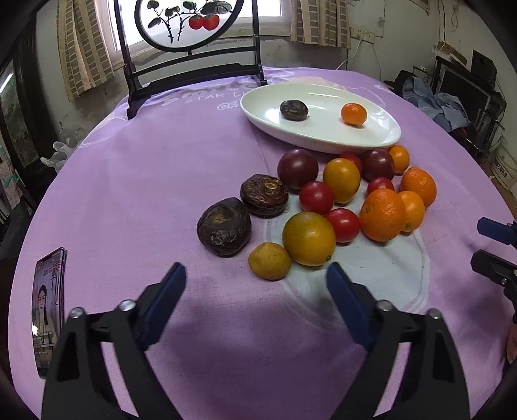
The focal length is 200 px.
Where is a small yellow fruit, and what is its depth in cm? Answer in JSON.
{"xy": [269, 261], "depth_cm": 12.5}
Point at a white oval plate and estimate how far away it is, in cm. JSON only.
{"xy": [371, 136], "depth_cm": 25.0}
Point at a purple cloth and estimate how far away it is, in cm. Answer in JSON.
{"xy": [161, 180], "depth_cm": 21.3}
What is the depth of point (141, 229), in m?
0.171
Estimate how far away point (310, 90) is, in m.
0.338
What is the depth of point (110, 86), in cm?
76.2
